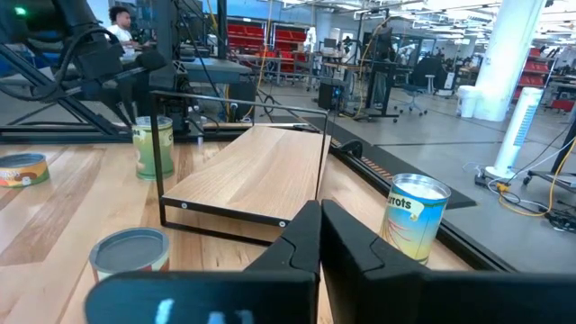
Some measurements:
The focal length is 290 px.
Camera distance of pixel (174, 230)? Roughly is fine.
Answer: 0.4 m
how far away is pixel (246, 30) from the camera in this shot
Roughly is fine.
Answer: 4.2 m
Guess how far pixel (436, 76) is from the lens. Roughly is fine.
Answer: 4.7 m
does pixel (69, 155) sit closer to the lens than pixel (396, 68) does
True or false?
Answer: true
If you stretched a string from pixel (295, 169) straight to pixel (396, 68), how long would it be? Roughly is fine.
Answer: 4.5 m
Tell me which of pixel (295, 169) and pixel (494, 49) sits nearer to the lens.
Answer: pixel (295, 169)
